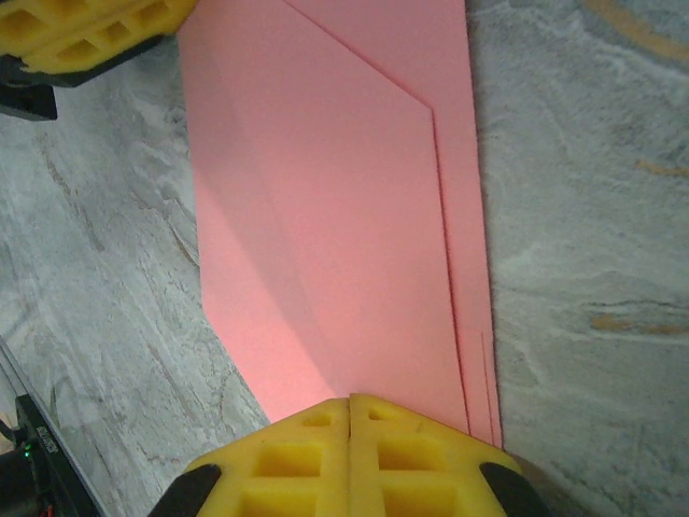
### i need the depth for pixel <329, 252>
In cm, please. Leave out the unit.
9.2

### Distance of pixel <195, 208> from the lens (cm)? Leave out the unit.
13.6

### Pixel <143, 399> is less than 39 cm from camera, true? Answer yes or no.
yes

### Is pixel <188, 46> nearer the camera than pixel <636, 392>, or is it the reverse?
pixel <636, 392>

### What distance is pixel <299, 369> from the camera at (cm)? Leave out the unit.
10.7

